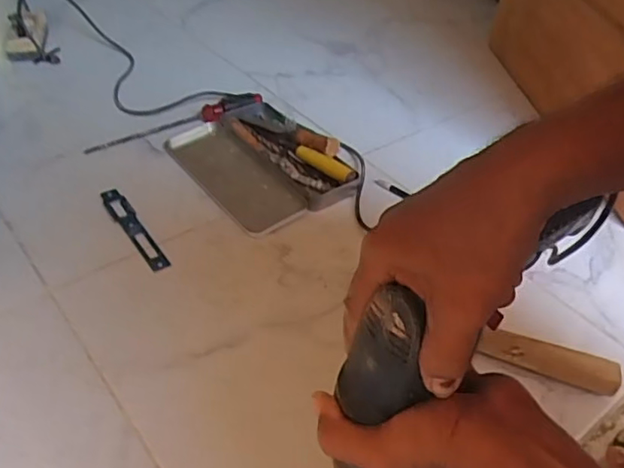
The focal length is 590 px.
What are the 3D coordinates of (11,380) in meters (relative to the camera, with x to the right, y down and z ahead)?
(-0.314, 0.153, 0.615)

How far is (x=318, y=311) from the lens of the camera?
2.307 ft

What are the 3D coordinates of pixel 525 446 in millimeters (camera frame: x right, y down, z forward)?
(115, 114, 315)

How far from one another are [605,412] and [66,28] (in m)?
1.209

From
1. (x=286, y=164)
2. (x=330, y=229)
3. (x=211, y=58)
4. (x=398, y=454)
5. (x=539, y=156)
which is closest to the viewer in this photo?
(x=539, y=156)

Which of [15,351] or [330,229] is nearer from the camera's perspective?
[15,351]

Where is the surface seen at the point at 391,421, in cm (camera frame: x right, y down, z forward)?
(4.7, 11.2, 35.0)

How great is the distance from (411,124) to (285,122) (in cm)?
22.8

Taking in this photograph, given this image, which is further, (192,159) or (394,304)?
(192,159)

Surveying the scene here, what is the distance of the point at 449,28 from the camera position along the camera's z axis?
134.7 centimetres

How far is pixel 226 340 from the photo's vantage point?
662 mm

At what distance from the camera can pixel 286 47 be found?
122.4cm

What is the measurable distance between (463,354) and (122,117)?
836mm

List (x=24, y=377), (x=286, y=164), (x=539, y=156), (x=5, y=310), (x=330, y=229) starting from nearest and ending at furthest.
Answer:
(x=539, y=156) < (x=24, y=377) < (x=5, y=310) < (x=330, y=229) < (x=286, y=164)

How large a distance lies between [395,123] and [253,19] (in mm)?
490

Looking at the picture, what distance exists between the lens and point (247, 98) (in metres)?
1.013

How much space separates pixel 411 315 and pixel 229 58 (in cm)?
97.4

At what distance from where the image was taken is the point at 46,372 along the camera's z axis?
0.624m

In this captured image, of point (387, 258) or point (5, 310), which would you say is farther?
point (5, 310)

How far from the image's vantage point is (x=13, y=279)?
2.371 ft

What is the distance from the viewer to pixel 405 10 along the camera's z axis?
1.432 metres

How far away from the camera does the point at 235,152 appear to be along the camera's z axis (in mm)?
913

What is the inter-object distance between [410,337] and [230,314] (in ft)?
1.318
